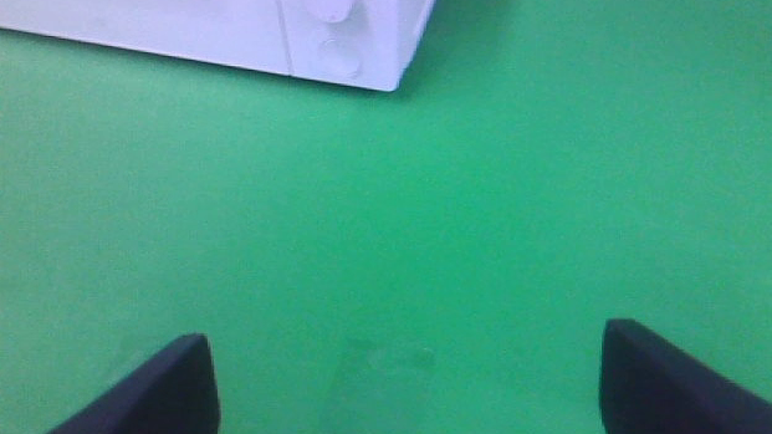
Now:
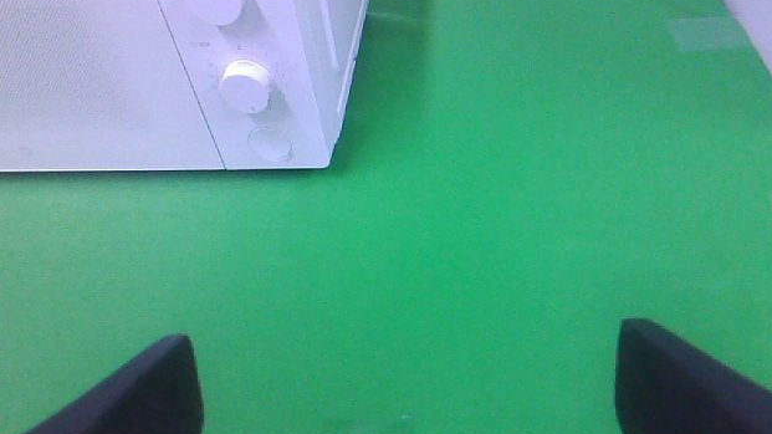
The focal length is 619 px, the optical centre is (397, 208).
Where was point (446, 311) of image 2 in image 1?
[486, 257]
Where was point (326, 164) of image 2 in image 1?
[392, 88]
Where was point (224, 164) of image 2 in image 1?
[290, 70]
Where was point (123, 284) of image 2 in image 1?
[178, 171]
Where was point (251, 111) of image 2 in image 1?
[329, 20]
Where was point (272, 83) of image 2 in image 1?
out of view
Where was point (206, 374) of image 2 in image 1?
[244, 273]
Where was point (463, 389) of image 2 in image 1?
[488, 336]
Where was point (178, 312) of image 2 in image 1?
[226, 209]
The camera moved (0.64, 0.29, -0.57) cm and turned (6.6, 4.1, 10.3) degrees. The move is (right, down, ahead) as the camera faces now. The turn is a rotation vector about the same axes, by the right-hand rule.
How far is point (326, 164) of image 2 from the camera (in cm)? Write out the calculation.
Match in image 1: (392, 88)
Lens distortion: small
With the camera's turn undone = (392, 88) rotated by (-6.6, -4.1, -10.3) degrees = (333, 167)
Parallax in x = 333 - 326 = 7 px, too small to triangulate
Depth ≈ 52.1 cm
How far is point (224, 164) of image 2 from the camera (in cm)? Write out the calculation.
Match in image 1: (290, 70)
Lens distortion: small
With the camera's turn undone = (290, 70) rotated by (-6.6, -4.1, -10.3) degrees = (229, 166)
Parallax in x = 229 - 224 = 5 px, too small to triangulate
Depth ≈ 53.0 cm
